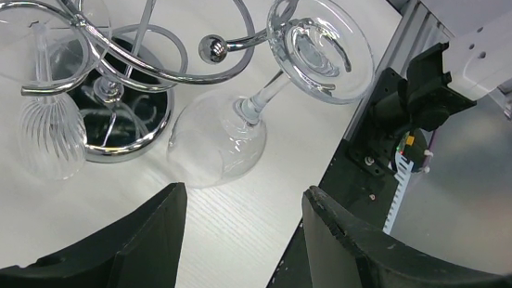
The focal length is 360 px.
Give the along-axis distance from the fingertip plane to the stem @ (250,106). Report lengths in centimetres. 10.6 cm from the fingertips.
What's the left-right separation from the fingertips to the stem @ (250,106) (centimetres)? About 0.5 cm to the right.
